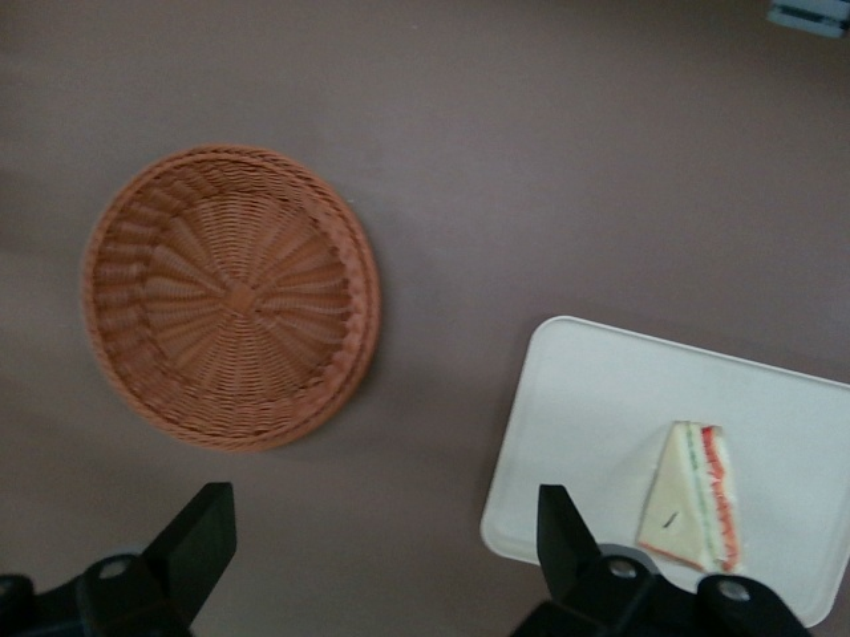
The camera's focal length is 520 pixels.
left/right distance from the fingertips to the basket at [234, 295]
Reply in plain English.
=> 7.3 in left, more or less.
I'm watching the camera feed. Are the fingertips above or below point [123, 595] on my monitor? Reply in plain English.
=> The fingertips appear above point [123, 595] in the image.
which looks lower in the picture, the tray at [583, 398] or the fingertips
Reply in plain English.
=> The fingertips are lower in the picture.
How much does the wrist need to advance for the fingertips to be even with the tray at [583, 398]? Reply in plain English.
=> Something like 14.2 in.
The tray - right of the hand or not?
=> Yes.
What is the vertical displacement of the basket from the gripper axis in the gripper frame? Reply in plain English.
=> You need 0.9 in up.
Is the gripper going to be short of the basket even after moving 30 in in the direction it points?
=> No.
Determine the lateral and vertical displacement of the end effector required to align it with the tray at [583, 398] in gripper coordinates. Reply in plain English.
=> It's 6.9 in right and 3.4 in down in the gripper's frame.
